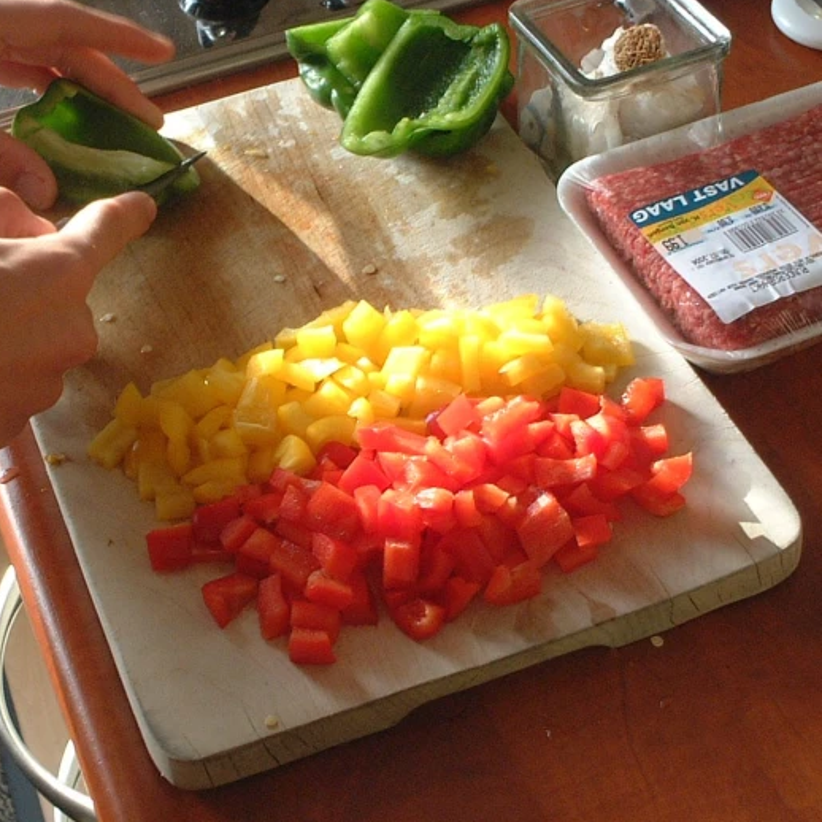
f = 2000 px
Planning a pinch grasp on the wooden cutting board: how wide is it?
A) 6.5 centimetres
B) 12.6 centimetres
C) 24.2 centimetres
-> C
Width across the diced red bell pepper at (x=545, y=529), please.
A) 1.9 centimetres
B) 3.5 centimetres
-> A
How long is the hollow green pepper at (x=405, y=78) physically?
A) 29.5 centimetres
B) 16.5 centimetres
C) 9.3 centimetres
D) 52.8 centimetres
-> C
